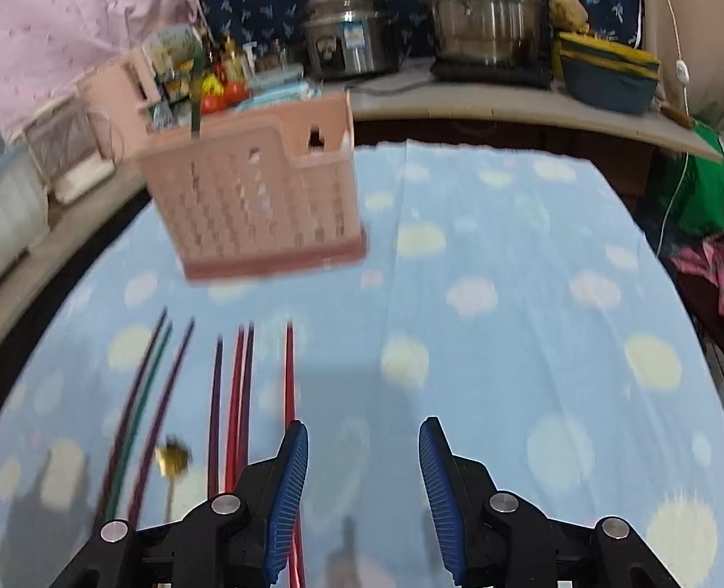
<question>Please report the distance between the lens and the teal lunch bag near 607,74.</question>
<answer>It's about 537mm away.</answer>
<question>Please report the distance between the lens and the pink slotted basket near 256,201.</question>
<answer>It's about 303mm away.</answer>
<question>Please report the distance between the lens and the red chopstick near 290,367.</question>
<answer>It's about 268mm away.</answer>
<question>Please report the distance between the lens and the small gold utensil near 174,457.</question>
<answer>It's about 214mm away.</answer>
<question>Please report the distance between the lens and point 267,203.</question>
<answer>It's about 308mm away.</answer>
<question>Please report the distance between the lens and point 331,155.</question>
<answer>It's about 285mm away.</answer>
